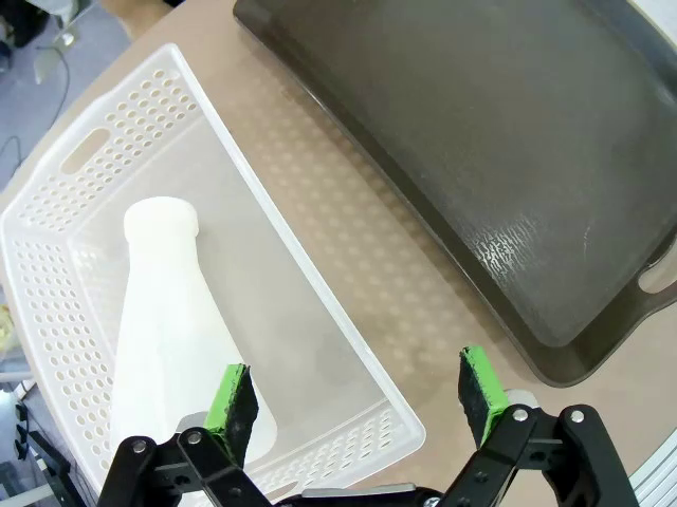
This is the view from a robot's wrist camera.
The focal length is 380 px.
How far back from the lens is pixel (x=351, y=237), in meters? 0.255 m
How far back from the lens is pixel (x=426, y=398), in meters? 0.236 m
How far back from the lens is pixel (x=646, y=212), in meters? 0.222 m
